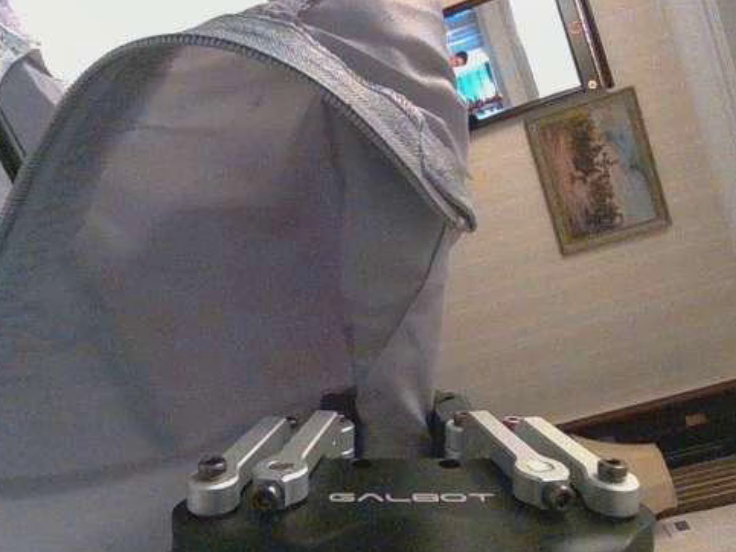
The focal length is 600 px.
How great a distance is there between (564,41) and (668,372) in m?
2.016

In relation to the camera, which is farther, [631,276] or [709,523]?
[631,276]

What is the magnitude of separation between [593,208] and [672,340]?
912 mm

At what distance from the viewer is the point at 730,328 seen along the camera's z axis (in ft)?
11.333

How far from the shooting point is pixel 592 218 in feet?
11.416

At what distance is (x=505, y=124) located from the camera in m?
3.493

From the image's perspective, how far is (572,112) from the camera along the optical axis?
3.417m

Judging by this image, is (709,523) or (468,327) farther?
(468,327)

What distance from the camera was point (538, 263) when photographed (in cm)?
356.2

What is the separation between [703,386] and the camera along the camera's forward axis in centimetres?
349.1

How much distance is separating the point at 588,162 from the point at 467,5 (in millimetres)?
1143

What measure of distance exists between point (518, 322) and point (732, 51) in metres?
1.889

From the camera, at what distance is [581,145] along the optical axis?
11.259 ft

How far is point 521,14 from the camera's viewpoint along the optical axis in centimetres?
335.7

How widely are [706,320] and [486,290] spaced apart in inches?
50.00

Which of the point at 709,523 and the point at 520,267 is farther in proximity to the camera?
the point at 520,267

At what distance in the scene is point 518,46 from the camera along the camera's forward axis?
133.23 inches

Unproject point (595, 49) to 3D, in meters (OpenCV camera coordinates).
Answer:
(1.269, -1.268, 3.316)

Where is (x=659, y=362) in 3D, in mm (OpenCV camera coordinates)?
(1720, 509, 3531)

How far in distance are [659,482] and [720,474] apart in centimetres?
55.5

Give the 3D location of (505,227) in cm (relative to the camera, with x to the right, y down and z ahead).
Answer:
(81.6, -28.8, 356.5)
